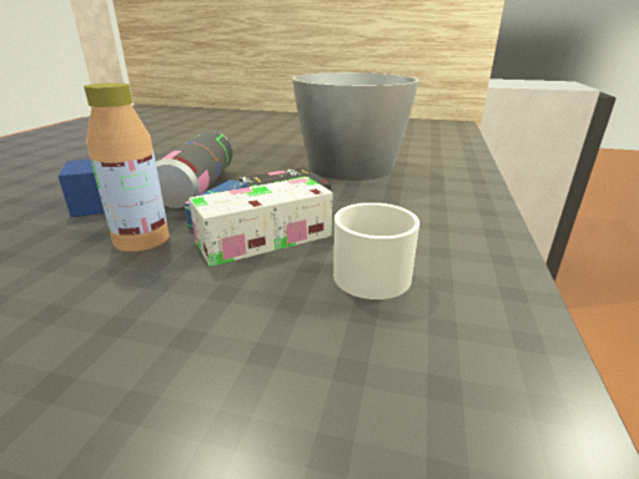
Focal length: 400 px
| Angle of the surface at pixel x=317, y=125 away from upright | 11 deg |
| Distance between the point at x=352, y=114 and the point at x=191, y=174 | 0.183 metres |
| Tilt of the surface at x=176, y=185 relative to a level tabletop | 90 deg |
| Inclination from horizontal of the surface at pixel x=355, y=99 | 83 deg |
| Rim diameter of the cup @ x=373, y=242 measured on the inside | 0.053 metres |
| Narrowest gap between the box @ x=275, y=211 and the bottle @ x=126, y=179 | 0.028 metres |
